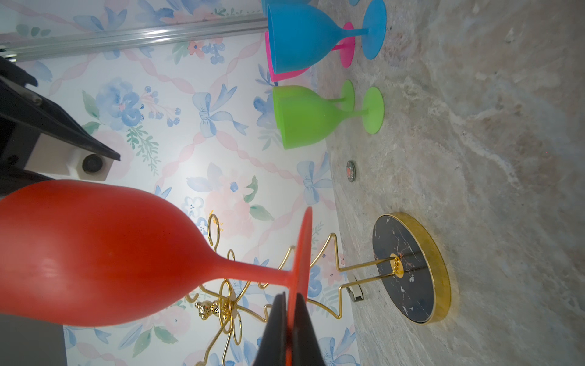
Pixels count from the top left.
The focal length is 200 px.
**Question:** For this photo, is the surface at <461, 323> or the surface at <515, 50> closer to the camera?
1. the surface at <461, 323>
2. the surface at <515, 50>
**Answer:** 2

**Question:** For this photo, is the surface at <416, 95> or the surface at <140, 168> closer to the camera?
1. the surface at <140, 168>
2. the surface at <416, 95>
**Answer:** 2

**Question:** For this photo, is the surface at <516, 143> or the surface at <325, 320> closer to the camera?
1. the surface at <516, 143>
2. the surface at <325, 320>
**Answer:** 1

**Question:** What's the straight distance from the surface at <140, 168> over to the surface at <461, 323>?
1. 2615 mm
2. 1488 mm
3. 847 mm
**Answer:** 3

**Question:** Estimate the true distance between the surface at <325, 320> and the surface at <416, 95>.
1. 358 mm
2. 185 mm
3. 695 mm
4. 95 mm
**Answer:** 3

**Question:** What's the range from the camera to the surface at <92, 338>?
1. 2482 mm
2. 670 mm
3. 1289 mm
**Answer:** 2

